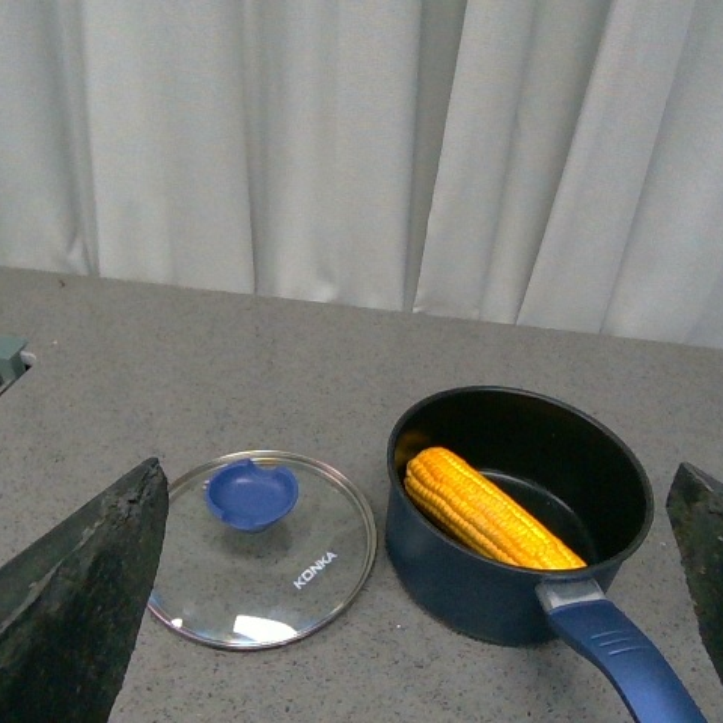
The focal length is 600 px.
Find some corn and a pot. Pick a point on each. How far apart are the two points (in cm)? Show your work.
Corn: at (457, 497), depth ≈ 40.5 cm
Pot: at (550, 455), depth ≈ 46.2 cm
Offset across the image ≈ 8.4 cm
Depth offset = 46.2 - 40.5 = 5.7 cm
Total distance = √(offset across the image² + depth offset²) = √(8.4² + 5.7²) = 10.2 cm
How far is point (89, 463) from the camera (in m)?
0.49
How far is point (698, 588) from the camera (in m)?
0.09
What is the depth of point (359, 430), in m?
0.54
